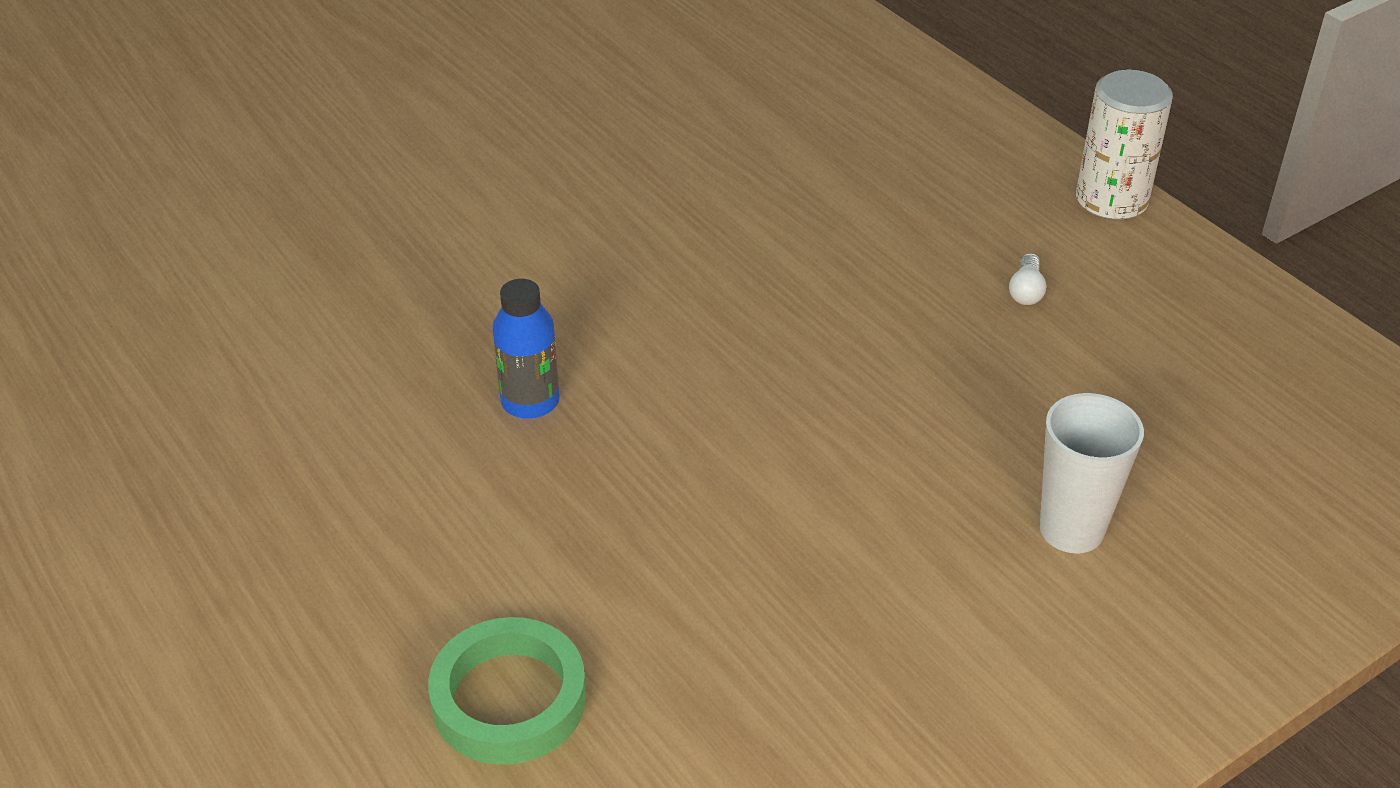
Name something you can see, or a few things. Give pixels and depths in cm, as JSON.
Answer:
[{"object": "bottle", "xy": [525, 352], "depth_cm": 128.8}, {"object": "bulb", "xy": [1028, 281], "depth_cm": 141.6}]

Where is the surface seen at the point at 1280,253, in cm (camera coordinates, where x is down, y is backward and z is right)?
(-22.5, -269.3, 92.9)

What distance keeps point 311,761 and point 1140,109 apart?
865mm

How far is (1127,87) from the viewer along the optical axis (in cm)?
146.2

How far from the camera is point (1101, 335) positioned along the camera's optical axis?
1409mm

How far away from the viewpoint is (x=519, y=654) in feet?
3.819

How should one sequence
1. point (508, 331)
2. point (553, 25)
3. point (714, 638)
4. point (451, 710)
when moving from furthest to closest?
point (553, 25) → point (508, 331) → point (714, 638) → point (451, 710)

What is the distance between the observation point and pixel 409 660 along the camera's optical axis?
3.811 ft

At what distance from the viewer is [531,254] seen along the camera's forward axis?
1489mm

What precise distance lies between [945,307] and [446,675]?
0.557 meters

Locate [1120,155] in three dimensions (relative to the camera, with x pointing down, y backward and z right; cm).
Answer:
(-20.9, -147.3, 36.8)

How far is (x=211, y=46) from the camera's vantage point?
174.0 cm

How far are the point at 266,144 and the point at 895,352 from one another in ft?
2.134

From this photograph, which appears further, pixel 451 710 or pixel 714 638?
pixel 714 638

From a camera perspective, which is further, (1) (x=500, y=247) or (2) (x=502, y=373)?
(1) (x=500, y=247)

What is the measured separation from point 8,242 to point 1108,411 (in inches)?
38.14

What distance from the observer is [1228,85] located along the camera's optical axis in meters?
3.048

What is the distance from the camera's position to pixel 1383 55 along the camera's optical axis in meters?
2.556
